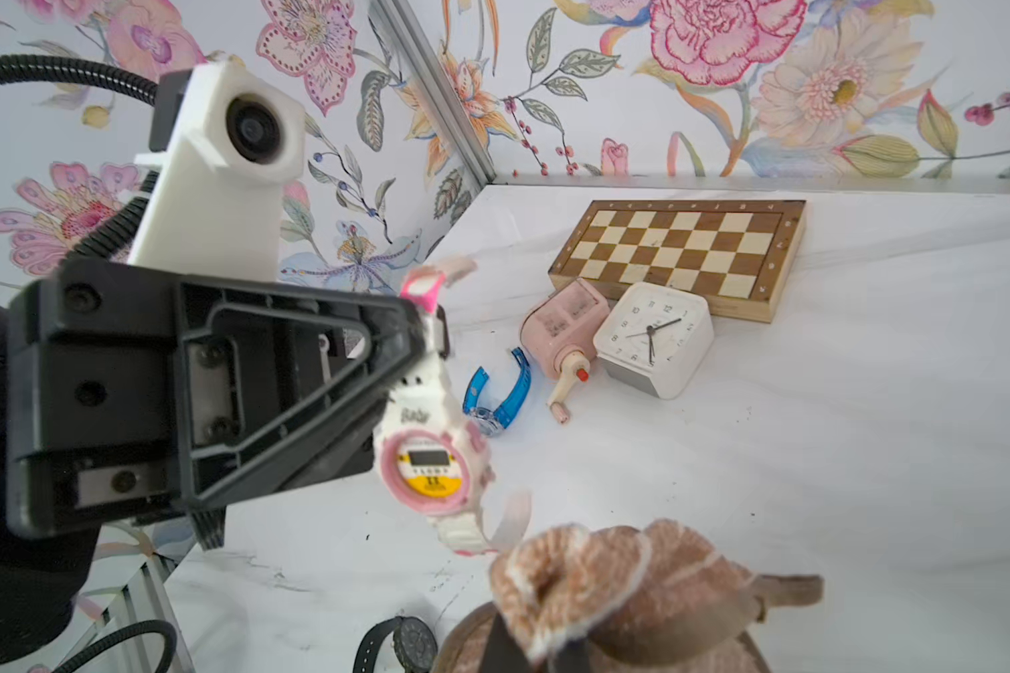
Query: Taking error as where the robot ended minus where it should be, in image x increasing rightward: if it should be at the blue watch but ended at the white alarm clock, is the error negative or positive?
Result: positive
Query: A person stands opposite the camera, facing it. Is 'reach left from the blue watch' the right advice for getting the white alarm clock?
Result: yes
